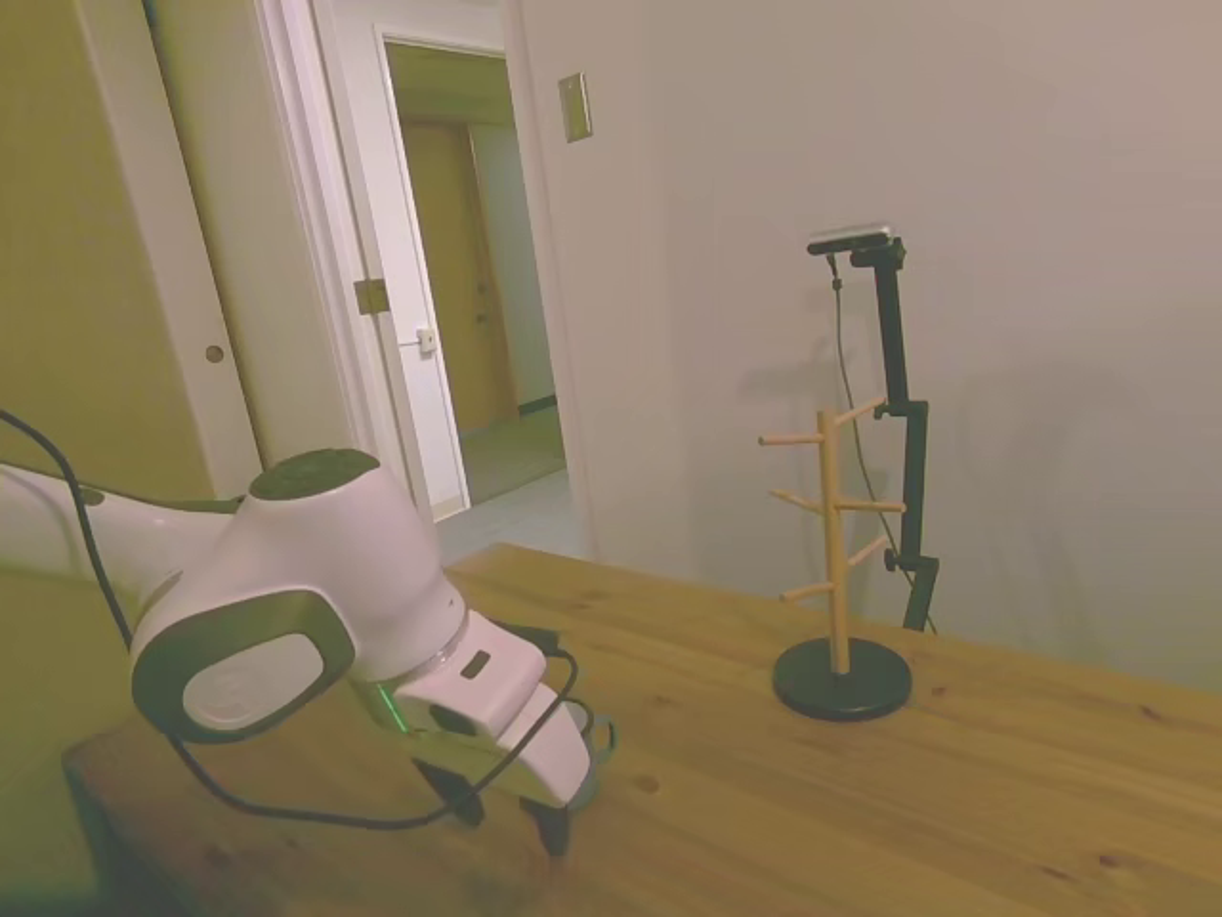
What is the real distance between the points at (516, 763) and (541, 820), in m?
0.08
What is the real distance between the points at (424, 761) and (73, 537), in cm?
28.7
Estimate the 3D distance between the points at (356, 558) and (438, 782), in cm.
25.5
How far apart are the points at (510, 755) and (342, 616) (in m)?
0.15
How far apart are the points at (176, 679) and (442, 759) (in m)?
0.21
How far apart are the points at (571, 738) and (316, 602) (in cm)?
18.7
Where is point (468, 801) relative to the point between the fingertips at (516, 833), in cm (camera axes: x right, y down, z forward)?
-4.0, -2.1, 1.1
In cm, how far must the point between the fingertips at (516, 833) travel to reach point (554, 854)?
5.2
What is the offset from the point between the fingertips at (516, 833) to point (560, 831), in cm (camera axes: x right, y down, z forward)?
3.7, -2.0, -3.8
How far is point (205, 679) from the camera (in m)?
0.39
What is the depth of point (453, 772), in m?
0.59
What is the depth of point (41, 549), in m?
0.43
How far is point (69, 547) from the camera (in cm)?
44.5
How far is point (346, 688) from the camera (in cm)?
55.1
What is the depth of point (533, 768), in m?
0.46
